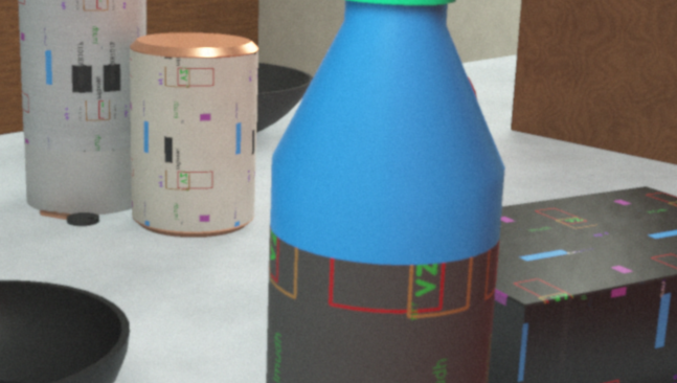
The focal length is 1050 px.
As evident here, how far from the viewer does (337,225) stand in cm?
25.3

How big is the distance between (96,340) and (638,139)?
56.0cm

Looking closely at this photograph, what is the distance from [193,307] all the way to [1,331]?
0.344ft

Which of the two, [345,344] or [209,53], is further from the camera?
[209,53]

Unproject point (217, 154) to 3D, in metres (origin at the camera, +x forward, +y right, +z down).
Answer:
(0.595, -0.069, -0.021)

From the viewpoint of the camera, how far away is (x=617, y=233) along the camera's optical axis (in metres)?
0.476

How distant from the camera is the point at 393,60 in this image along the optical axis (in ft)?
0.831

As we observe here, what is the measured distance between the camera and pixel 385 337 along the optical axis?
0.845 feet

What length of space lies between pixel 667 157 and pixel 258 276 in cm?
41.9

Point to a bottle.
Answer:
(384, 217)

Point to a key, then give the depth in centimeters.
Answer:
(73, 218), 62.5 centimeters

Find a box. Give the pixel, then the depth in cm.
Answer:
(619, 301), 41.2 cm

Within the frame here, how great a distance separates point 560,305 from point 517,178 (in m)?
0.381

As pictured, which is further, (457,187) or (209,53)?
(209,53)

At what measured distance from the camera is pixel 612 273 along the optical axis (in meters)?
0.424

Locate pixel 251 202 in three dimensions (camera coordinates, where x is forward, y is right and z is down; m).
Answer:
(0.627, -0.052, 0.007)

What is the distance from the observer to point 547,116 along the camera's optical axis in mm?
904

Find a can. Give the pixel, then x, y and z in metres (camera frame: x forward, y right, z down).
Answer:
[193,133], at (0.587, -0.081, -0.032)

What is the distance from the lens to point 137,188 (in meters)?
0.612

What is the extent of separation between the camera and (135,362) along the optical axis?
44.5 centimetres
